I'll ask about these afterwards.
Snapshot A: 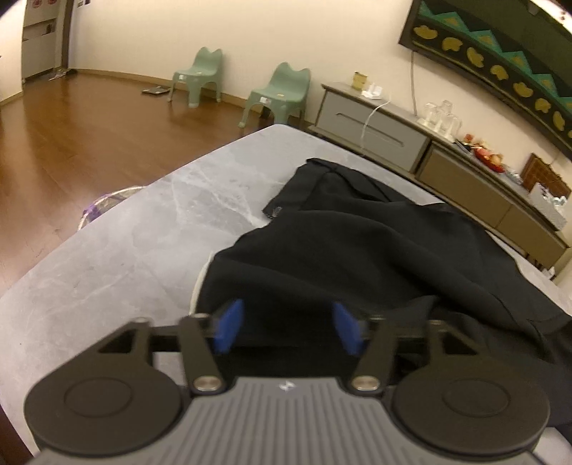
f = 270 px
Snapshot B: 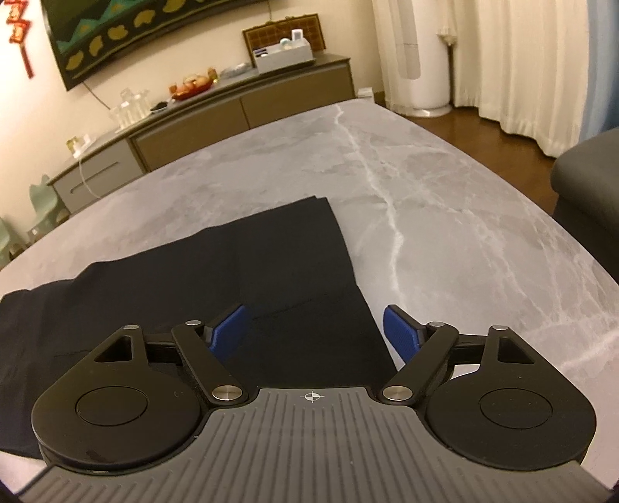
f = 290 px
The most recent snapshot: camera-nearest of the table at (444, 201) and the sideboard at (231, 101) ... the table
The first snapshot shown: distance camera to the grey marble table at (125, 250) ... 24.1 centimetres
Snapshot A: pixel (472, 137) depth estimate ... 122.8 centimetres
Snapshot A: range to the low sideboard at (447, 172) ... 117.2 centimetres
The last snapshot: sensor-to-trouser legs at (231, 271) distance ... 26.0 centimetres
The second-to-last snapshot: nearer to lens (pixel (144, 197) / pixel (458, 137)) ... pixel (144, 197)
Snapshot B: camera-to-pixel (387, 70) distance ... 141.1 centimetres
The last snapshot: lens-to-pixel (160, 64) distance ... 121.0 centimetres
